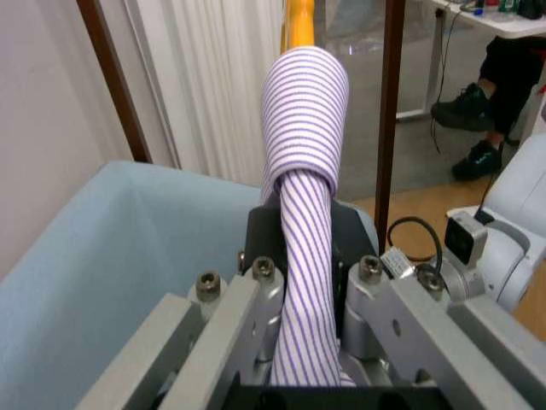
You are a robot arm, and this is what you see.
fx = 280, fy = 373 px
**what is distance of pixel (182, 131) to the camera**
Relative to the camera, pixel (182, 131) sits at a depth of 109.7 cm.

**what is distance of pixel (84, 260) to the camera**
Relative to the camera, pixel (84, 260) sits at a depth of 52.0 cm.

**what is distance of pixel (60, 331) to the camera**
Relative to the camera, pixel (60, 331) sits at a depth of 45.0 cm.

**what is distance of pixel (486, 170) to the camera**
Relative to the camera, pixel (486, 170) sits at a depth of 152.7 cm.

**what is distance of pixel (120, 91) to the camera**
Relative to the camera, pixel (120, 91) sits at a depth of 67.3 cm.

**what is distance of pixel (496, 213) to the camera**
Relative to the camera, pixel (496, 213) sits at a depth of 45.5 cm.

